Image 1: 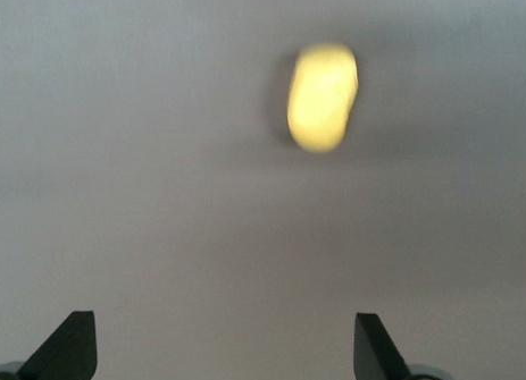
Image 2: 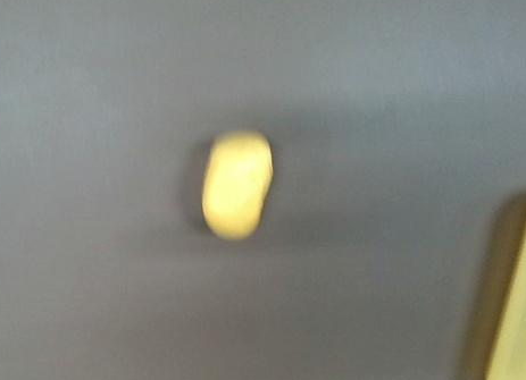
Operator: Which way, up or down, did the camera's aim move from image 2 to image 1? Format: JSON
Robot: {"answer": "down"}
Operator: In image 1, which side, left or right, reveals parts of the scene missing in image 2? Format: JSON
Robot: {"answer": "left"}
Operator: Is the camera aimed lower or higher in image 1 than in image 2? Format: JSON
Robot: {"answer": "lower"}
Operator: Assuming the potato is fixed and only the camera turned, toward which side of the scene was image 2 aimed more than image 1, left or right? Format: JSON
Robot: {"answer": "right"}
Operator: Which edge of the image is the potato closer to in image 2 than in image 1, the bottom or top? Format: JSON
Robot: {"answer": "bottom"}
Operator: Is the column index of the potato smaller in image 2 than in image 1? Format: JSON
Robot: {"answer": "yes"}
